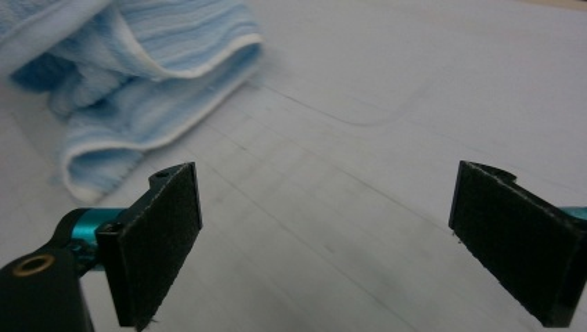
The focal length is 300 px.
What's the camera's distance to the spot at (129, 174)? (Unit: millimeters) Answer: 192 millimeters
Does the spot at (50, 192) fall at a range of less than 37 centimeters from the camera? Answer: Yep
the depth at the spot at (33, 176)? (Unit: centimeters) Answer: 20.2 centimeters
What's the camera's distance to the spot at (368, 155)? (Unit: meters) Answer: 0.180 meters
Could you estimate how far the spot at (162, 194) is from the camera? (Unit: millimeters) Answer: 78 millimeters
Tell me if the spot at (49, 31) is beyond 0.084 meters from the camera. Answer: Yep
